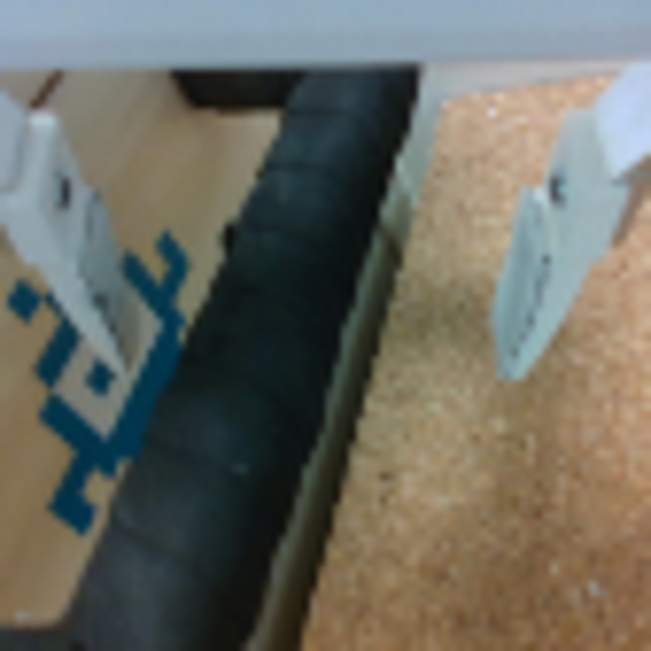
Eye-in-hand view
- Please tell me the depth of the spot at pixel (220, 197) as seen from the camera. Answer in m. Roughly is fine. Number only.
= 0.28
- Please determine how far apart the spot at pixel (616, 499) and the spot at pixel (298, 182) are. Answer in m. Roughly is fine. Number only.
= 0.17
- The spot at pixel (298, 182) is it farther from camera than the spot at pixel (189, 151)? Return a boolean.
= false
